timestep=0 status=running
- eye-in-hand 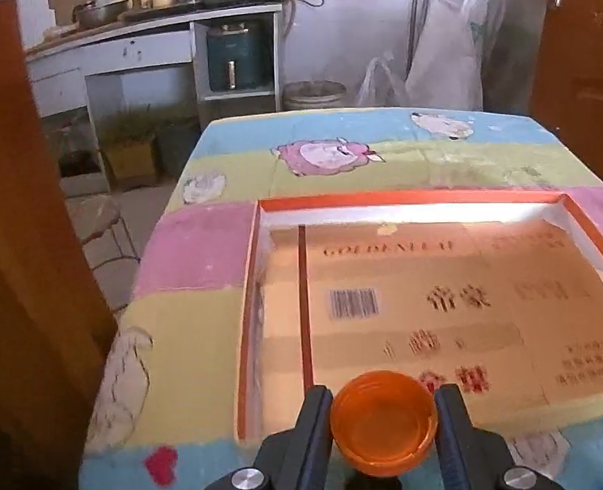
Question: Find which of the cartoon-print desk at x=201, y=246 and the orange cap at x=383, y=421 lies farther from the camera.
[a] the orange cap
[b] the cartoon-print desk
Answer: [b] the cartoon-print desk

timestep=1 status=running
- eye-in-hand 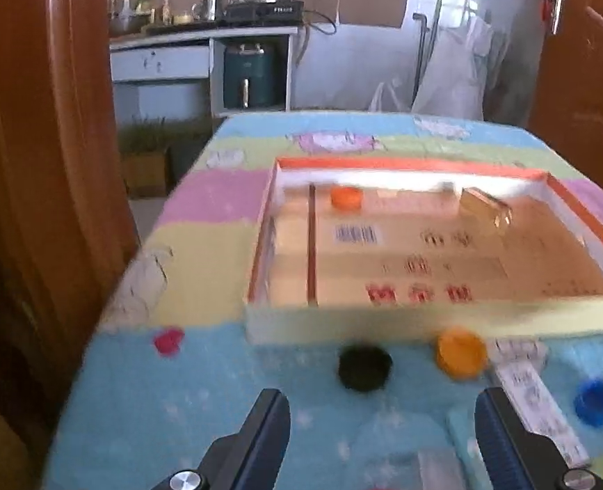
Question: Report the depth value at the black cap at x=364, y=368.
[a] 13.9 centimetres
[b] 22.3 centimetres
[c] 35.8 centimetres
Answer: [b] 22.3 centimetres

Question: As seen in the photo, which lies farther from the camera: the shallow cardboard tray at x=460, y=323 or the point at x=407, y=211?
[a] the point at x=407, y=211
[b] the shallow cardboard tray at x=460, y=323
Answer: [a] the point at x=407, y=211

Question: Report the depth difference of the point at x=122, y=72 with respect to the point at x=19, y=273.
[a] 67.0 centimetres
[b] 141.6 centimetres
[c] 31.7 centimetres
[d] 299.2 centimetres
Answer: [b] 141.6 centimetres

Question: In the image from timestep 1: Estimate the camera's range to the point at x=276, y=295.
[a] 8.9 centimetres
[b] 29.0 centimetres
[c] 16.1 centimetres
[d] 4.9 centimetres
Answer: [b] 29.0 centimetres

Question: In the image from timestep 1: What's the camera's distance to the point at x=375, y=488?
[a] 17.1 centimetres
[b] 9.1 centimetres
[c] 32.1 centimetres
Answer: [a] 17.1 centimetres

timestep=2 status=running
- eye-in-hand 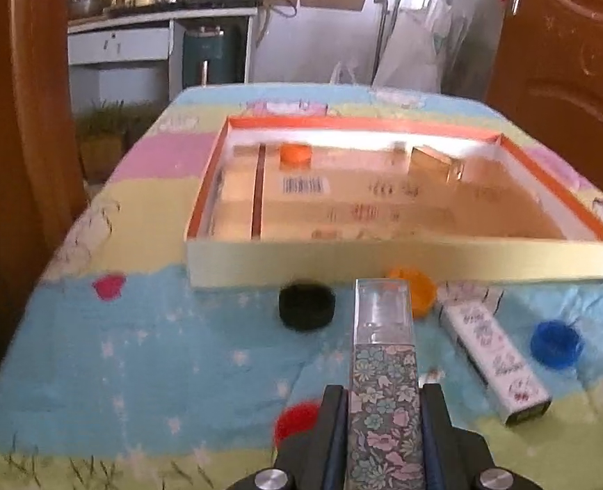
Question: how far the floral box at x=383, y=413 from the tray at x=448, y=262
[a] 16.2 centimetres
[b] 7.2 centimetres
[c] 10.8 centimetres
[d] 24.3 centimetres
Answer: [a] 16.2 centimetres

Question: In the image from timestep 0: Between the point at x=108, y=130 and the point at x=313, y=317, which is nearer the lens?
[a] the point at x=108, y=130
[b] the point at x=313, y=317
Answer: [b] the point at x=313, y=317

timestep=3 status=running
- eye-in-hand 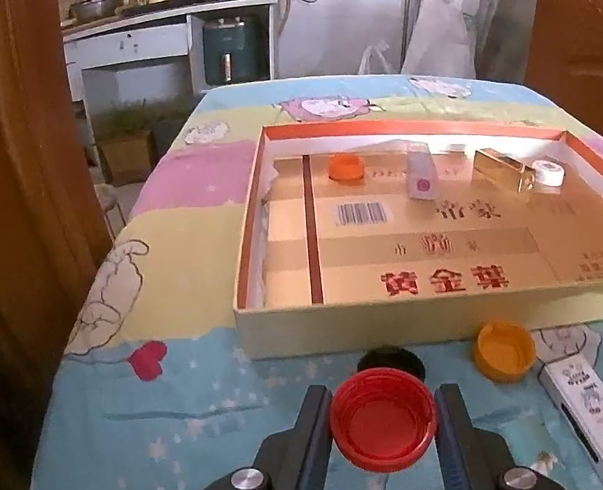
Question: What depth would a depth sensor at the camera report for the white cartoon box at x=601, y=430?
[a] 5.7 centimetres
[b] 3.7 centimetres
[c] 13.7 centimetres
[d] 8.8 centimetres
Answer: [c] 13.7 centimetres

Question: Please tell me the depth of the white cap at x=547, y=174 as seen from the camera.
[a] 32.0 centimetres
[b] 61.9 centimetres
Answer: [a] 32.0 centimetres

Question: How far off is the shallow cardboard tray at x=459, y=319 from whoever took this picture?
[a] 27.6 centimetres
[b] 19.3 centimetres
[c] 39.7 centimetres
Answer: [b] 19.3 centimetres

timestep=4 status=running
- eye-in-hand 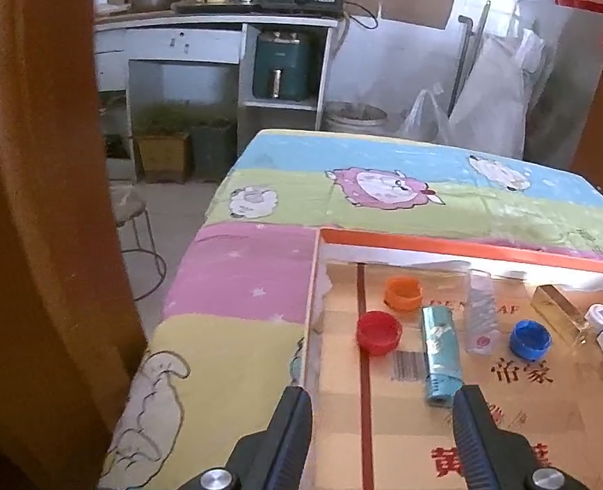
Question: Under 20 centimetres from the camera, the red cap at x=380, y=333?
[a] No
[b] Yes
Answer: [a] No

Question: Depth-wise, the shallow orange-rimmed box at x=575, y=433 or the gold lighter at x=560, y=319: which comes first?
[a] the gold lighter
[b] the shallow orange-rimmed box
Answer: [b] the shallow orange-rimmed box

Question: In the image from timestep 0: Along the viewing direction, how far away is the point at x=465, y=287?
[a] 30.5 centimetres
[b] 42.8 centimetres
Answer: [a] 30.5 centimetres

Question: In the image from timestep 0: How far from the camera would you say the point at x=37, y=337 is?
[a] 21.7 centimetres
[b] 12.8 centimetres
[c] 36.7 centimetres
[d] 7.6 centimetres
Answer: [a] 21.7 centimetres

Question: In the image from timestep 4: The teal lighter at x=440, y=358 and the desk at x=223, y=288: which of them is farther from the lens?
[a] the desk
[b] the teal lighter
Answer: [a] the desk

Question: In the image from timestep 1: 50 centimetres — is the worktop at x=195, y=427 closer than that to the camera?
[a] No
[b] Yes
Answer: [b] Yes

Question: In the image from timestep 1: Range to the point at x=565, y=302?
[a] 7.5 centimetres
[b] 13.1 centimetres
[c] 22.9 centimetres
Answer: [c] 22.9 centimetres

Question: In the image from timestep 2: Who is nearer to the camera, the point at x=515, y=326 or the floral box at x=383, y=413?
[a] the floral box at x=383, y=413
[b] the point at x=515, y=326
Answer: [a] the floral box at x=383, y=413

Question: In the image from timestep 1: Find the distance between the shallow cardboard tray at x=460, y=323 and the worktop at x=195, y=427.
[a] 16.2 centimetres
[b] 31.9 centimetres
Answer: [a] 16.2 centimetres

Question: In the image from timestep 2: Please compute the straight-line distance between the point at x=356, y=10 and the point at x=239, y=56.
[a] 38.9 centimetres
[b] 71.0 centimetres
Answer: [b] 71.0 centimetres

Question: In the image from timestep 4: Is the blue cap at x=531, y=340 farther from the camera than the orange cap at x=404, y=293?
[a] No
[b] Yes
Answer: [a] No

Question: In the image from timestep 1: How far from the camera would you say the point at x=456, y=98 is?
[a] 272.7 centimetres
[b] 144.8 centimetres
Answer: [b] 144.8 centimetres

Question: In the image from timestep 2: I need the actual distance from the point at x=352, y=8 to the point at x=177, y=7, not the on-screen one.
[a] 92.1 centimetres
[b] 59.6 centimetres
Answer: [a] 92.1 centimetres

